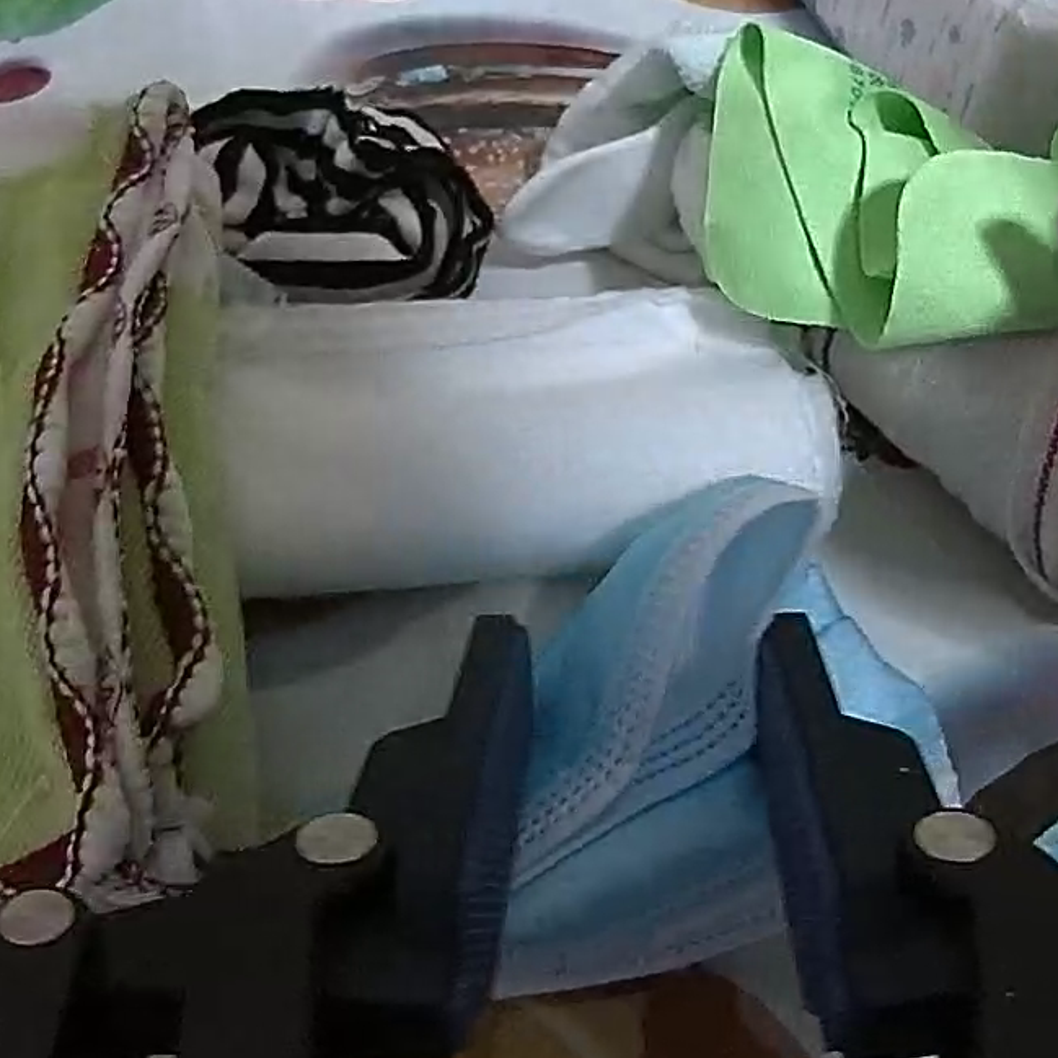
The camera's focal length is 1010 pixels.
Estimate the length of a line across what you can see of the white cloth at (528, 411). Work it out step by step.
Physical span ≈ 4.4 cm
Endpoints: (524, 299), (534, 575)
Span in pixels = √((534 − 524)² + (575 − 299)²) = 276 px
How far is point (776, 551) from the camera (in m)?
0.120
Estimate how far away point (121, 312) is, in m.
0.108
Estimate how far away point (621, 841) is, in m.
0.097
